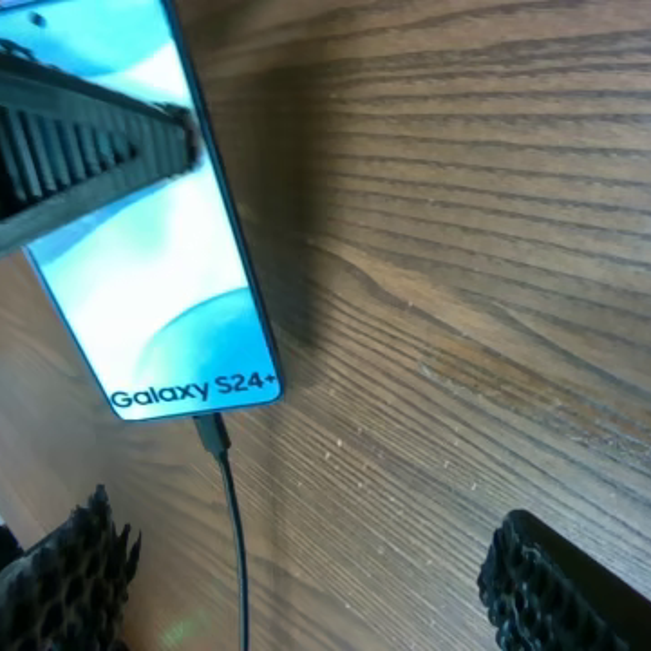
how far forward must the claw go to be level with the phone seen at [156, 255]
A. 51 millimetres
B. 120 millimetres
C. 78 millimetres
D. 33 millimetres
B. 120 millimetres
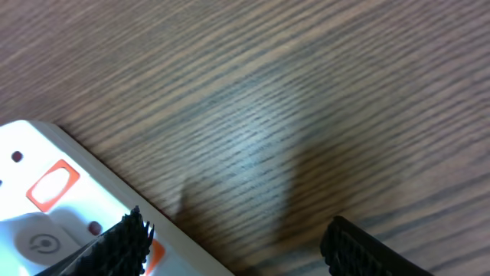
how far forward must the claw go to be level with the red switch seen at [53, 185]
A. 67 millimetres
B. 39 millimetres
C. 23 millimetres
C. 23 millimetres
